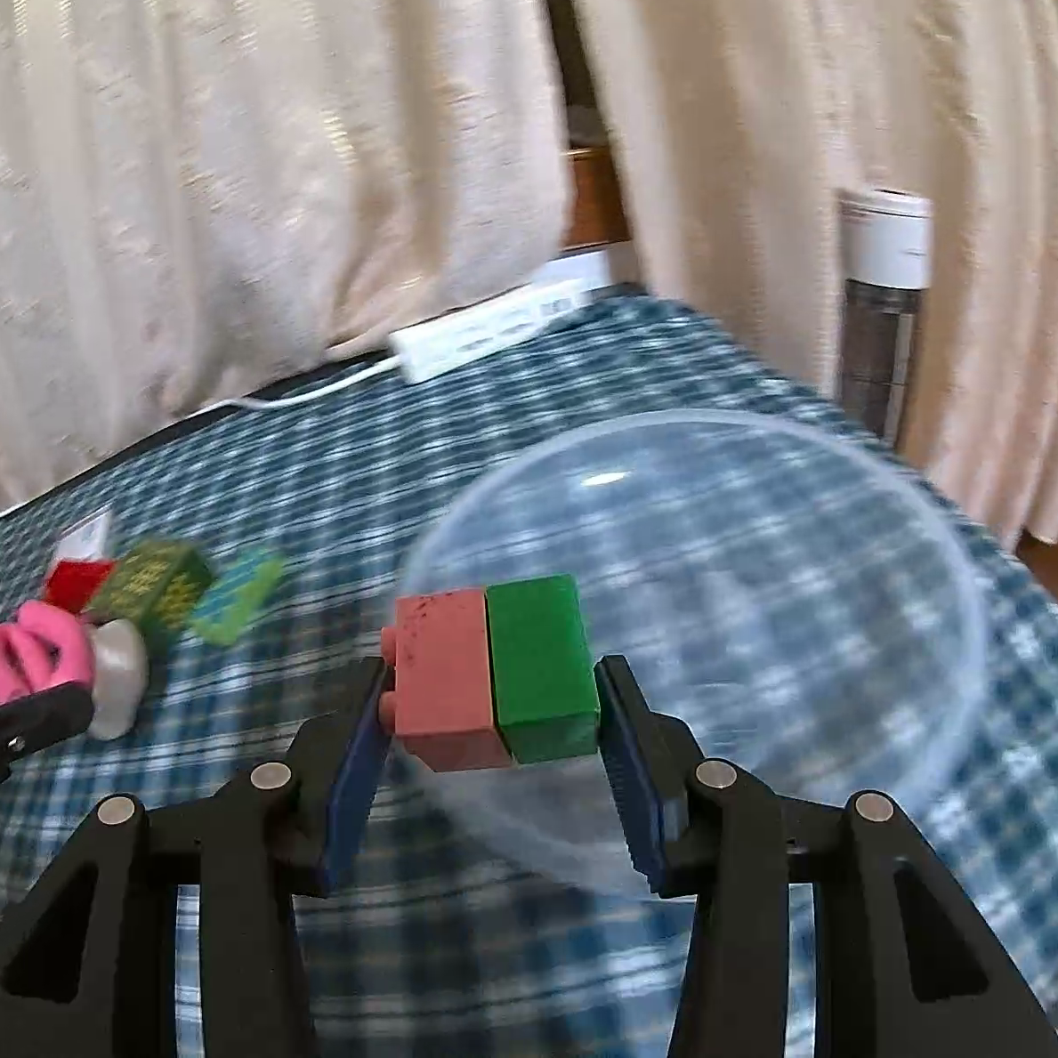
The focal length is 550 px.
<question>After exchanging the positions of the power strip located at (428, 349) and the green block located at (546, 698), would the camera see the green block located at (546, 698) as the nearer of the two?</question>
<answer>no</answer>
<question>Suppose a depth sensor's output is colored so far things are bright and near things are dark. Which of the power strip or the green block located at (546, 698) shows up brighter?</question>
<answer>the power strip</answer>
